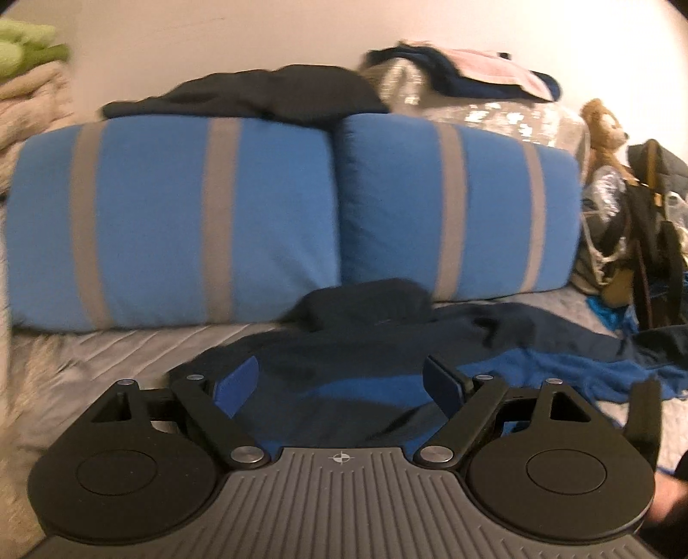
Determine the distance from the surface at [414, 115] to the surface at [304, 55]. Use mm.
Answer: ~307 mm
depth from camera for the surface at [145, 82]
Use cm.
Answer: 52.0 cm or so.
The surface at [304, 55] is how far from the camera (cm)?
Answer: 58.2 cm from the camera.
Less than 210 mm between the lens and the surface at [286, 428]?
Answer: no
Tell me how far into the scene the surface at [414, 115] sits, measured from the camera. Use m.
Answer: Roughly 0.529 m from the viewpoint.
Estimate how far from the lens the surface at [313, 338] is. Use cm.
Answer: Approximately 39.7 cm.
